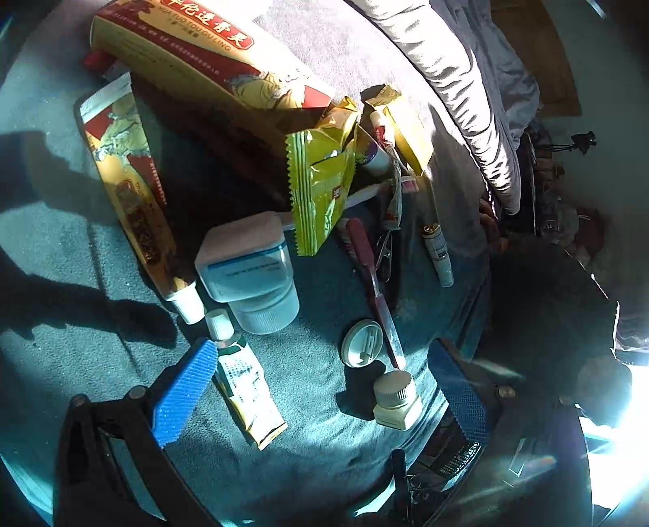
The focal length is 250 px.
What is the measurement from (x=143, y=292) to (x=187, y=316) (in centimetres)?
2.6

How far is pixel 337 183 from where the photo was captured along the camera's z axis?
4.35 inches

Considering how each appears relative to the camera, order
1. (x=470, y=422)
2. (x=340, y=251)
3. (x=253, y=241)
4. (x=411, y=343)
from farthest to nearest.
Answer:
1. (x=411, y=343)
2. (x=340, y=251)
3. (x=253, y=241)
4. (x=470, y=422)

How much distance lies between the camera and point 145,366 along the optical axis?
0.311 ft

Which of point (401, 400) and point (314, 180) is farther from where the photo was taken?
point (401, 400)

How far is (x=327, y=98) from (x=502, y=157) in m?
0.459

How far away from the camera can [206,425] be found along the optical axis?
0.115 metres

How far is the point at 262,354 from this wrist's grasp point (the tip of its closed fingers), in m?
0.042

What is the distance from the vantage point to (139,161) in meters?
0.077

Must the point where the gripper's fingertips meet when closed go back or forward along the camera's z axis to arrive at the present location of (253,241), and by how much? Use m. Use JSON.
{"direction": "back", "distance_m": 0.038}

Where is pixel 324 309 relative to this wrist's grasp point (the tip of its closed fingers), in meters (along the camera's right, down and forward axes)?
(0.001, -0.005, 0.037)

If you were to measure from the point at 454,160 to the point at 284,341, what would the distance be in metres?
0.353

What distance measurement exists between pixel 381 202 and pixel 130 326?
0.191m

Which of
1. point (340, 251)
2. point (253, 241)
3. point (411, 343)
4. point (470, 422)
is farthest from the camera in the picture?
point (411, 343)

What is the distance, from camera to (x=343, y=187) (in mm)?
120

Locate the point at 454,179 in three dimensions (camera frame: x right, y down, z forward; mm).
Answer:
(196, -130, 321)

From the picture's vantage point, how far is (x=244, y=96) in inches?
3.41

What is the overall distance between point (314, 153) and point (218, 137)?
0.058m

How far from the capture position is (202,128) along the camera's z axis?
102 mm

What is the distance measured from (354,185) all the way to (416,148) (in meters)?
0.095

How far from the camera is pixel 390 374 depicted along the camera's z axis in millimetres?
213

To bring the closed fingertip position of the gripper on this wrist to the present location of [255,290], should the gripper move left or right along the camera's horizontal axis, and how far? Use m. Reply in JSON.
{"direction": "left", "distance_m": 0.027}

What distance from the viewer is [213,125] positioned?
0.335ft

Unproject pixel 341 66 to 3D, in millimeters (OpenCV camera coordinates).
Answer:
(17, -179, 171)

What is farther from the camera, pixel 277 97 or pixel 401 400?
pixel 401 400

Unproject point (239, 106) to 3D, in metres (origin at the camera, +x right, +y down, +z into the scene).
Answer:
(-0.037, -0.070, 0.089)

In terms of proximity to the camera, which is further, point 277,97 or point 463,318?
point 463,318
